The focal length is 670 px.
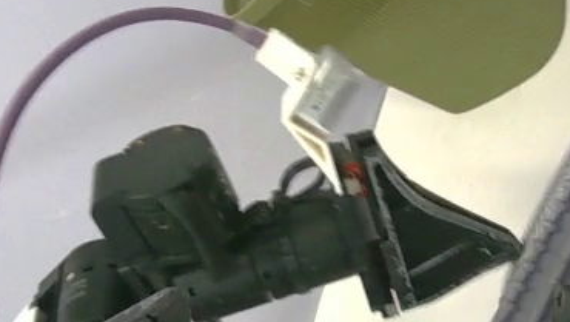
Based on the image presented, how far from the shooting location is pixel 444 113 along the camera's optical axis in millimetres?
830

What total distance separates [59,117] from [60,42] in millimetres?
93

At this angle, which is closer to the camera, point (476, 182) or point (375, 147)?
point (375, 147)

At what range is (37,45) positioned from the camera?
33.84 inches

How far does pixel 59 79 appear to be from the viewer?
0.87m

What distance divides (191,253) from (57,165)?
565 millimetres

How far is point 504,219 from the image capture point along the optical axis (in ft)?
2.18

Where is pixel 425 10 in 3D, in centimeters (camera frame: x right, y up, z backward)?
(13.8, 14.6, -63.9)

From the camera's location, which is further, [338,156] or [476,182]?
[476,182]

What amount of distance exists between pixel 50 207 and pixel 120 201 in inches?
22.26

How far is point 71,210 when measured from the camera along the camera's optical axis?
0.88 meters

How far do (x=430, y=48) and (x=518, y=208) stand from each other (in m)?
0.19

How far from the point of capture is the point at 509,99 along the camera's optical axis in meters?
0.73

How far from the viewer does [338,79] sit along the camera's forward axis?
0.35m

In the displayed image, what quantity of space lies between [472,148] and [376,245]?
424mm

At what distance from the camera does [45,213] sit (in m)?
0.86

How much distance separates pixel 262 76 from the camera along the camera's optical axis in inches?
39.25

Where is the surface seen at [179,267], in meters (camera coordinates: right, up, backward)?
(-0.056, -0.058, -0.368)

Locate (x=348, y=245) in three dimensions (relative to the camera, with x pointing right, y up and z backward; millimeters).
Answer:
(37, -47, -366)

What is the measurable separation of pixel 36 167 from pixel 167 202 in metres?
0.58
